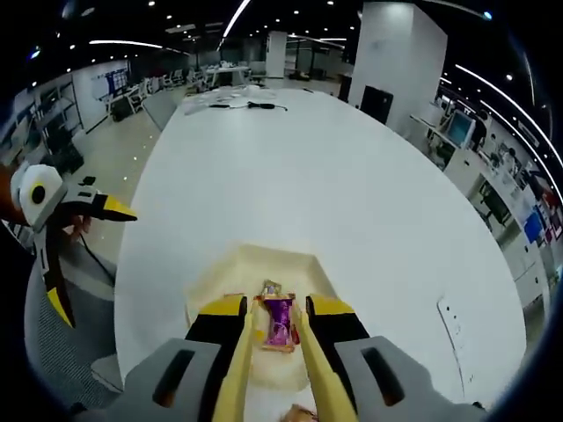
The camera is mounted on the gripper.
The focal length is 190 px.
At what distance from the camera does the tray at (265, 264) appear? No need to be exact.
28 centimeters

How far is the purple candy at (280, 321) from me, looking through this camera? No need to be exact.
20 centimeters

What depth does the camera see the spot at pixel (354, 319) at? No need to be exact.
7 centimeters

At what distance from the camera does the spot at pixel (205, 235) appear? No need to be exact.
32 centimeters

what depth is the spot at pixel (366, 76) at
No need to be exact.
195 centimeters

is the spot at pixel (279, 110) more distant from the lens than the spot at pixel (149, 176)
(yes/no)
Yes

Checking: how far is the spot at pixel (422, 239) from my camera right now? No need to be exact.
34 centimeters

What is the depth value of the spot at pixel (260, 118)? No need to be exact.
72 centimeters

